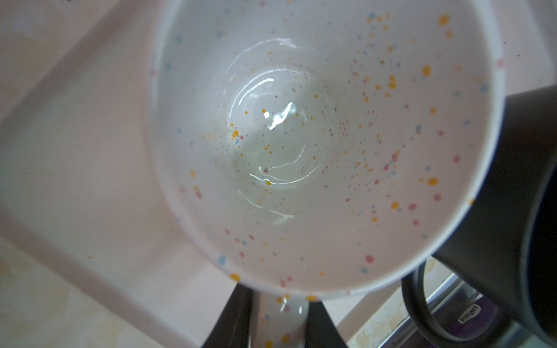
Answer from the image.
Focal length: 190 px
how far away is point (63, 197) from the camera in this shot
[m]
0.121
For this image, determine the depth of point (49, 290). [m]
0.130
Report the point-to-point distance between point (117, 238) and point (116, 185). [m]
0.034
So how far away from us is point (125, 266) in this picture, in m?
0.134
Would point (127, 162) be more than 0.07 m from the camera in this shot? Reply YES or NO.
YES
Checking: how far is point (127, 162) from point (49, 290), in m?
0.099
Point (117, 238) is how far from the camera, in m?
0.130
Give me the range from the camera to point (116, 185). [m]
0.125
